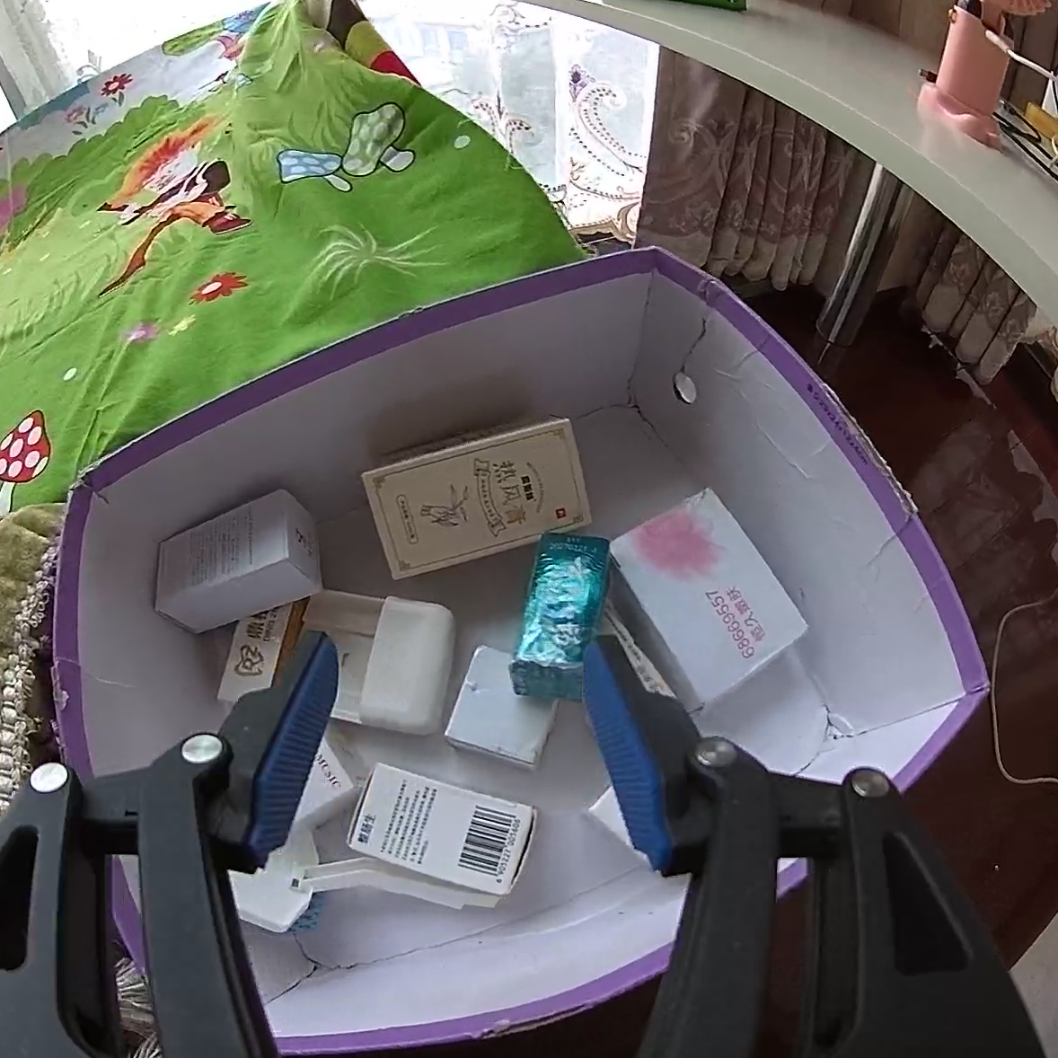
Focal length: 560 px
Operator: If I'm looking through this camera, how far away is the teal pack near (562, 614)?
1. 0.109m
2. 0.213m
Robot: 2. 0.213m
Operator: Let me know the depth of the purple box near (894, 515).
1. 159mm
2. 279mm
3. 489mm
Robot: 1. 159mm
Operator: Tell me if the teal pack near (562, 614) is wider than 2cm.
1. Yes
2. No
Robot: 1. Yes
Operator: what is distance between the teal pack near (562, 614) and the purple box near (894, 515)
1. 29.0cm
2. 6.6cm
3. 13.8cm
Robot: 3. 13.8cm
